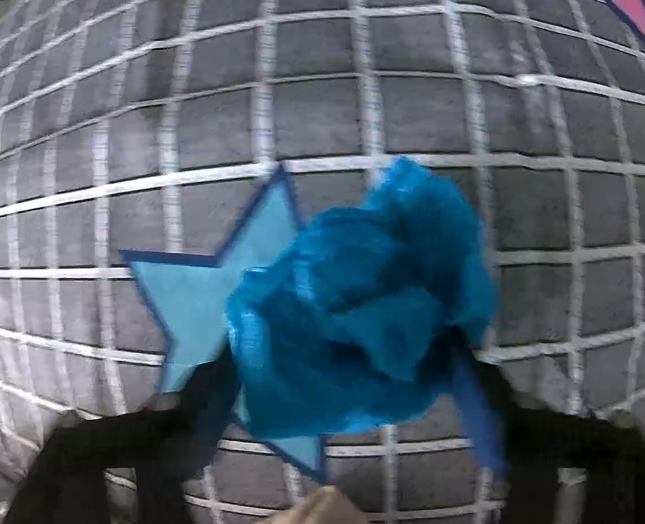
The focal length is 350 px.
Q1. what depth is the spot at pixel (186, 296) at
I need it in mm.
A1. 133 mm or so.

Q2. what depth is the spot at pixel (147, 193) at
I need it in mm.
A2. 135 mm or so.

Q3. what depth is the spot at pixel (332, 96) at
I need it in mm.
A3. 127 mm or so.

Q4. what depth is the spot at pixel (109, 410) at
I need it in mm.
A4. 139 mm or so.

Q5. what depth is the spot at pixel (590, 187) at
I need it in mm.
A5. 113 mm or so.

